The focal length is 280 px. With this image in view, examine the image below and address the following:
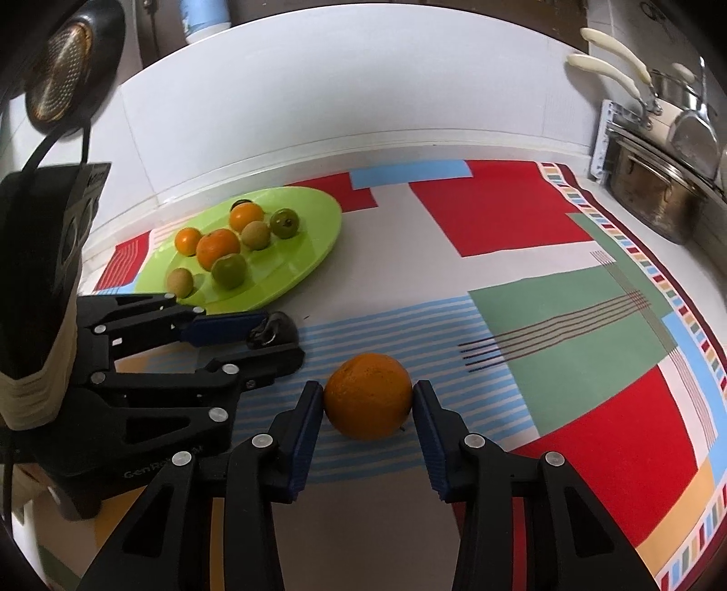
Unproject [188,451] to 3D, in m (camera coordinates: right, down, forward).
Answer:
(-0.059, 0.046, 0.070)

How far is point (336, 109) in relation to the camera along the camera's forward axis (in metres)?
0.270

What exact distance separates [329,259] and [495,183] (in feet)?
0.767

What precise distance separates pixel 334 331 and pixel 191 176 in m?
0.307

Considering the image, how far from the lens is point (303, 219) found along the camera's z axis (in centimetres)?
25.3

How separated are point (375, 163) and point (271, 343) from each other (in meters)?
0.273

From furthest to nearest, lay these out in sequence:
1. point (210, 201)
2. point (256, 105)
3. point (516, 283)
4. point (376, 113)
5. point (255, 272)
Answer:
1. point (210, 201)
2. point (376, 113)
3. point (256, 105)
4. point (255, 272)
5. point (516, 283)

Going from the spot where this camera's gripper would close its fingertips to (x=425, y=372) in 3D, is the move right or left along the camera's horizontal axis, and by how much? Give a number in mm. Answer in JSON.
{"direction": "right", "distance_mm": 30}

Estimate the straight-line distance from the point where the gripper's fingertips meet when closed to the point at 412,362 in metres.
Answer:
0.036

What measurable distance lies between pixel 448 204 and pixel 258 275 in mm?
201

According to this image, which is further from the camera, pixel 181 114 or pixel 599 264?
pixel 181 114

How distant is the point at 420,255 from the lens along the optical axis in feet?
0.716

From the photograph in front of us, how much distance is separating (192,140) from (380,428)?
374 millimetres

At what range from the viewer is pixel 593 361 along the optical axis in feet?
0.450

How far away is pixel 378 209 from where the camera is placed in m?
0.275

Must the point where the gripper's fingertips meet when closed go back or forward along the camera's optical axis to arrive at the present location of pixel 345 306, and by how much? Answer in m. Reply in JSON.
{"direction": "forward", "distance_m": 0.058}

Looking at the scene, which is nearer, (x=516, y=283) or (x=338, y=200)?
(x=516, y=283)

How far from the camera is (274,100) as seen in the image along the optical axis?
24.5 cm

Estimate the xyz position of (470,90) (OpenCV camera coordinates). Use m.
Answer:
(0.134, -0.291, 0.263)

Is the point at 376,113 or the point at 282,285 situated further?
the point at 376,113

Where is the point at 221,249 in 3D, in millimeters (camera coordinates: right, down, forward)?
(-121, -52, 205)

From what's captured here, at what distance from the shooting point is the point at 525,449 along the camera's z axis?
0.112 metres

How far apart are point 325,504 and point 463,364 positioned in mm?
104

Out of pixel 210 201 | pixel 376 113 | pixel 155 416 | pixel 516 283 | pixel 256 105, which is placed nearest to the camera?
pixel 155 416

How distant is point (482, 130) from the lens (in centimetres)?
30.9

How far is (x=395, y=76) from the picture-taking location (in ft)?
0.804

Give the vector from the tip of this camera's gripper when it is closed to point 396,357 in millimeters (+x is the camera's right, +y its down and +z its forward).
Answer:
(15, -11, 29)
